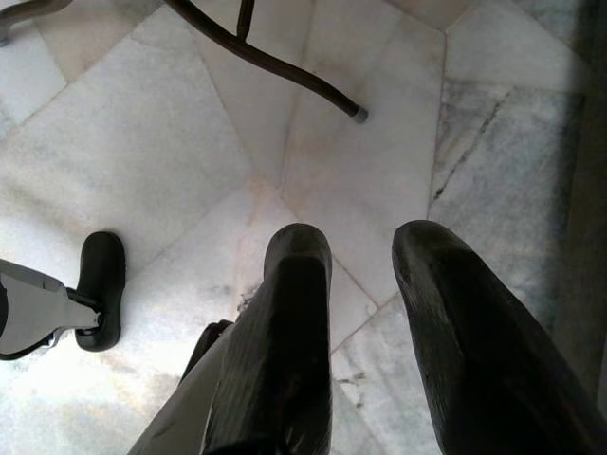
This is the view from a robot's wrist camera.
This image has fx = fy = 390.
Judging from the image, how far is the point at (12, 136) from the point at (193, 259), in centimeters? About 36.9 centimeters
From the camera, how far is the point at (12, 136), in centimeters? About 64.8 centimeters
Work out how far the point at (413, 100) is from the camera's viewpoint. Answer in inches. About 26.4 inches
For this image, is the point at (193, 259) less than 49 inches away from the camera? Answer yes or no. Yes
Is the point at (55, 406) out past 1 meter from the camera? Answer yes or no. No
